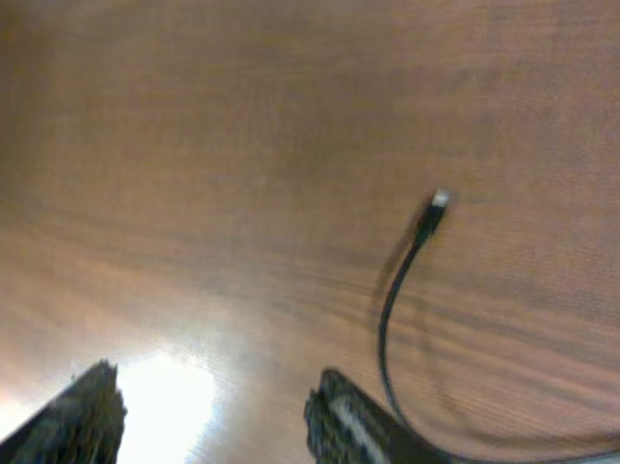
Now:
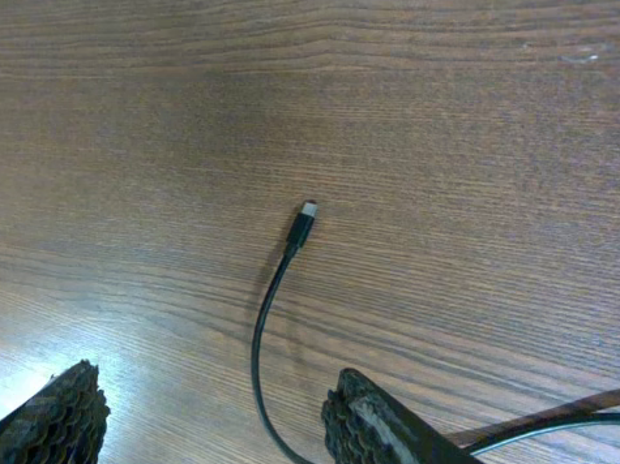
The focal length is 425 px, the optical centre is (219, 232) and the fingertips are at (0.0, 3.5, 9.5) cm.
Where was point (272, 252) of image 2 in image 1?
[400, 242]
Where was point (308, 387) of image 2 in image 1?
[436, 376]
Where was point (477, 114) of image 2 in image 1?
out of view
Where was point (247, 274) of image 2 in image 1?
[373, 263]
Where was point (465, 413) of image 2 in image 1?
out of view
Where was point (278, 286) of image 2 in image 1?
[404, 276]
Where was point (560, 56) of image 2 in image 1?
out of view
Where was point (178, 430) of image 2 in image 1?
[297, 411]
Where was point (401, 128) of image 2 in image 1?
[546, 116]
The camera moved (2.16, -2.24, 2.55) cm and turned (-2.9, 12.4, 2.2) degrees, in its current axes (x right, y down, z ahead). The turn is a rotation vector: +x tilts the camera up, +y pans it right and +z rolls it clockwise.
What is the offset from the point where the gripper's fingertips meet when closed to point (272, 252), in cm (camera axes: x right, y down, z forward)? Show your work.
Same point in image 1: (400, 242)
Lens distortion: small
Corrected for the turn = (400, 242) rotated by (2.9, -12.4, -2.2) degrees = (299, 216)
Parallax in y = 216 - 252 = -36 px
Pixels from centre = 216 - 232 = -16 px
Depth = (focal length · move down - pixels from centre · move ahead) / parallax = (425 · (-2.24) - (-16) · 2.55) / (-36) = (-952 - (-40.8)) / (-36) = -911.2 / (-36) = 25.3 cm
Right of the camera = (x - centre x) · depth / focal length = (272 - 219) · 25.3 / 425 = 3.2 cm
Down from the camera = (y - centre y) · depth / focal length = (252 - 232) · 25.3 / 425 = 1.2 cm
Offset = (right, down, depth) - fingertips = (3.2, 1.2, 25.3) - (0.0, 3.5, 9.5) = (3.2, -2.3, 15.8) cm
If I closed now, would that point be between the fingertips? no
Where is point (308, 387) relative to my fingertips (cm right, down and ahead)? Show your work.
Same point in image 1: (436, 376)
Lens distortion: small
Corrected for the turn = (436, 376) rotated by (2.9, -12.4, -2.2) degrees = (332, 336)
Parallax in y = 336 - 387 = -51 px
Pixels from centre = 336 - 232 = 104 px
Depth = (focal length · move down - pixels from centre · move ahead) / parallax = (425 · (-2.24) - 104 · 2.55) / (-51) = (-952 - 265.2) / (-51) = -1217.2 / (-51) = 23.9 cm
Right of the camera = (x - centre x) · depth / focal length = (308 - 219) · 23.9 / 425 = 5.0 cm
Down from the camera = (y - centre y) · depth / focal length = (387 - 232) · 23.9 / 425 = 8.7 cm
Offset = (right, down, depth) - fingertips = (5.0, 8.7, 23.9) - (0.0, 3.5, 9.5) = (5.0, 5.2, 14.4) cm
If I closed now, would that point be between the fingertips? no
